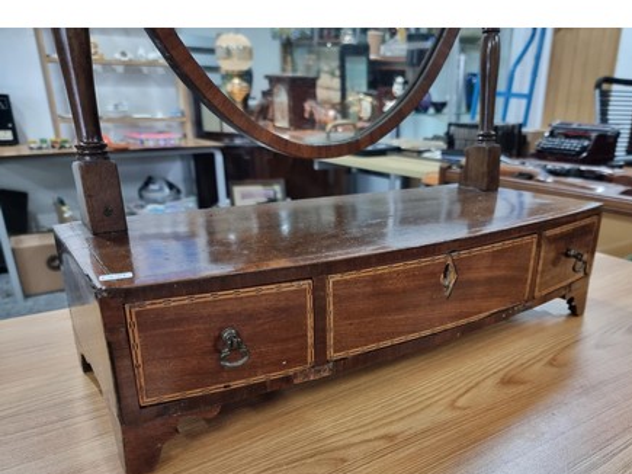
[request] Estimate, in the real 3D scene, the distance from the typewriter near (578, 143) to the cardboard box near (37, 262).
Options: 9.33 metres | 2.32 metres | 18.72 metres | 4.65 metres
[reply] 2.32 metres
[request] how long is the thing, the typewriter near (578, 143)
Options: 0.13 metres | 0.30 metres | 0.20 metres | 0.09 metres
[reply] 0.30 metres
